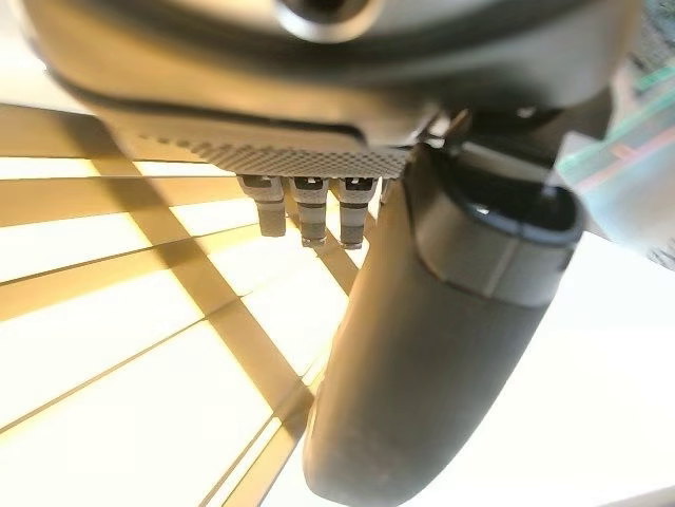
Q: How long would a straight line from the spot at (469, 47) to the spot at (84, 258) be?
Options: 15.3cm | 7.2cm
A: 15.3cm
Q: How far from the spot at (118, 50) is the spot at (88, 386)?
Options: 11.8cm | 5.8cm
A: 11.8cm
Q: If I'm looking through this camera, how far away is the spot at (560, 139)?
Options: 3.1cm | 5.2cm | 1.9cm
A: 5.2cm
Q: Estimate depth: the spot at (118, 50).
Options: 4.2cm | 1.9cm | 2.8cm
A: 4.2cm
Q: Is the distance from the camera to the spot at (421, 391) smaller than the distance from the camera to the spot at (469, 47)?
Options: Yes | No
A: No
